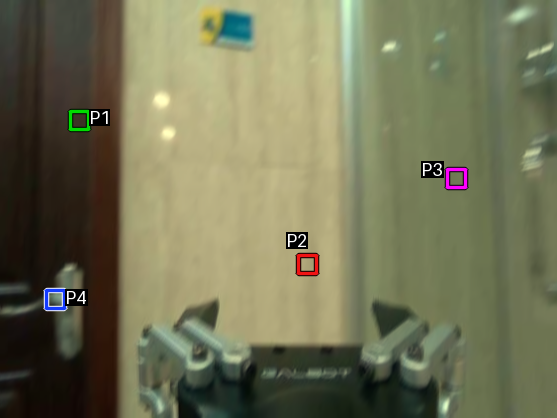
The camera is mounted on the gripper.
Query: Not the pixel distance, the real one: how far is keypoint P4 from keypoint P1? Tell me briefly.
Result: About 11.6 inches.
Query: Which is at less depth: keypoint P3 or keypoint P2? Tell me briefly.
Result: Going with keypoint P3.
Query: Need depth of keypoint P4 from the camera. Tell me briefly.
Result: About 26.8 inches from the camera.
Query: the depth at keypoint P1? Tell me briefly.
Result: Roughly 27.5 inches from the viewpoint.
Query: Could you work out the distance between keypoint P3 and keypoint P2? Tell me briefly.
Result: About 13.1 inches, straight-line.
